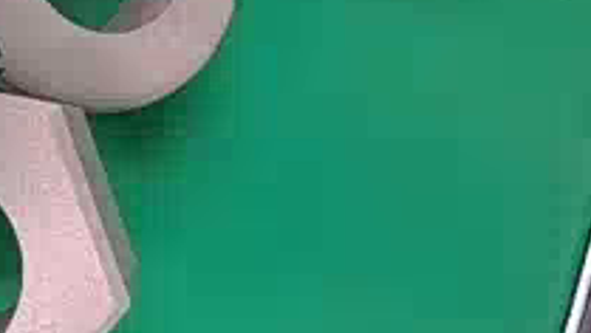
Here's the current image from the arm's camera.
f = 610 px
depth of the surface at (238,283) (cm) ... 29
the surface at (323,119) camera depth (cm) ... 31
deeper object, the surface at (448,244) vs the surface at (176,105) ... surface at (448,244)
